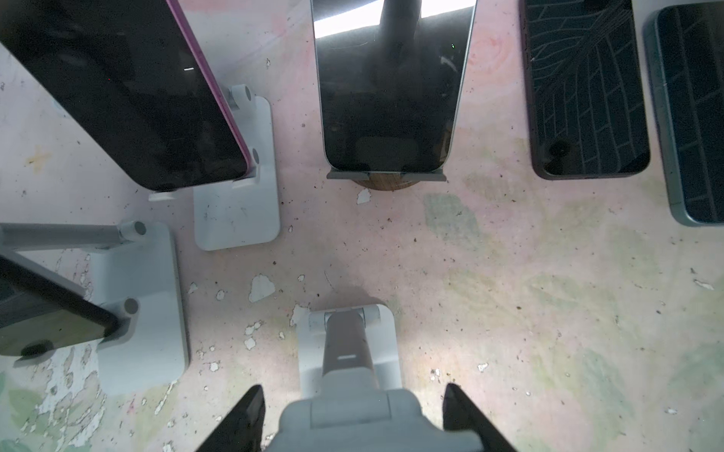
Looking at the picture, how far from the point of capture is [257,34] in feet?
0.714

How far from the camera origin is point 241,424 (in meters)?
0.068

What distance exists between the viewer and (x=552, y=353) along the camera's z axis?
167mm

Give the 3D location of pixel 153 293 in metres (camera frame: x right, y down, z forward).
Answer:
(-0.153, 0.047, 0.180)

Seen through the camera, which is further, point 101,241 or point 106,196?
point 106,196

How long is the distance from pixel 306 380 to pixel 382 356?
5.3 cm

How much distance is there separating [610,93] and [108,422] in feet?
1.363

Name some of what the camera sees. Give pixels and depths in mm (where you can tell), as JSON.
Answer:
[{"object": "empty white stand", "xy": [346, 354]}, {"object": "phone", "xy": [390, 88], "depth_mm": 128}]

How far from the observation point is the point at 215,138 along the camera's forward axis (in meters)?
0.132

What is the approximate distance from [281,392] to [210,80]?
177 mm

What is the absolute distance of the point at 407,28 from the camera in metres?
0.116

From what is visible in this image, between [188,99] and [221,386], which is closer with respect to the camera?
[188,99]

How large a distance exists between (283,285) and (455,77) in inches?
6.15

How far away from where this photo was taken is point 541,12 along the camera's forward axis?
0.655 feet

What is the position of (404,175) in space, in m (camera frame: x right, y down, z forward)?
(0.024, -0.026, 0.150)

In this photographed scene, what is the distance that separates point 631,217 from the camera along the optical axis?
180mm

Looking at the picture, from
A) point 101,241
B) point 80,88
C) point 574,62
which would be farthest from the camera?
point 574,62

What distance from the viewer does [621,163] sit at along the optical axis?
0.180m
